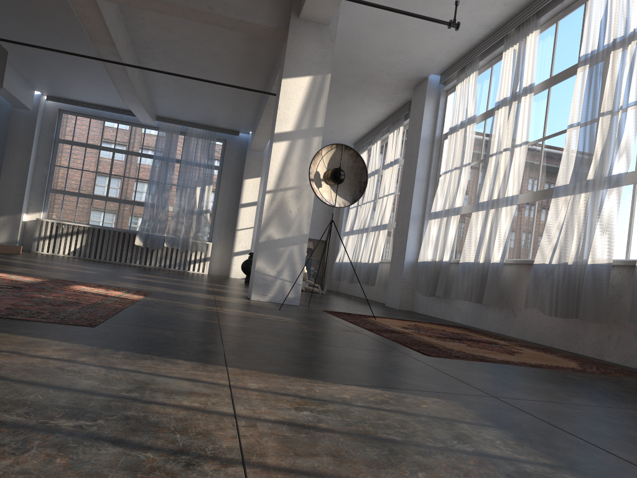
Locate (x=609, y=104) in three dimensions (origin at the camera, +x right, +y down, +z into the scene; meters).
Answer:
(2.47, -1.35, 5.08)

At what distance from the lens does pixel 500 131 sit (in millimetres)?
7018

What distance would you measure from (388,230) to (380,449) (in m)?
10.5

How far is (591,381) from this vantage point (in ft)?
10.5

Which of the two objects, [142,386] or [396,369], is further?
[396,369]

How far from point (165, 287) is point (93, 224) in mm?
8968

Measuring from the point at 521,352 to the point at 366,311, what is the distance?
124 inches

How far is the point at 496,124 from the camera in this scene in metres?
7.21

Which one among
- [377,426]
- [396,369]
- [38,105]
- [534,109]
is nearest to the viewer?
[377,426]

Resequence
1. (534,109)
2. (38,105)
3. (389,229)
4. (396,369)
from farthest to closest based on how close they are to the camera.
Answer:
(38,105) > (389,229) > (534,109) > (396,369)

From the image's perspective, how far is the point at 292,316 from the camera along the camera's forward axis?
4965mm

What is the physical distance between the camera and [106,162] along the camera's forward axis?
14485mm

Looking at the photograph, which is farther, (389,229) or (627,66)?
(389,229)

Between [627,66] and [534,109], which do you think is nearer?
[627,66]

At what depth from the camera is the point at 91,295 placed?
14.0 feet

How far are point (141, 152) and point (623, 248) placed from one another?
1284cm

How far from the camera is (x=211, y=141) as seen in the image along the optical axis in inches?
586

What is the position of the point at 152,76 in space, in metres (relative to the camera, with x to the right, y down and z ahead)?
(-3.89, -3.58, 11.33)

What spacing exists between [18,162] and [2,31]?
461 centimetres

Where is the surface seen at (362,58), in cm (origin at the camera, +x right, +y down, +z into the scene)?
(34, -312, 896)

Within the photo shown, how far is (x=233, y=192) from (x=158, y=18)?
7.10 meters

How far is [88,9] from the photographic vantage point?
7.33 m

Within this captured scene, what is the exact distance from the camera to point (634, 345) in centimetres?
444
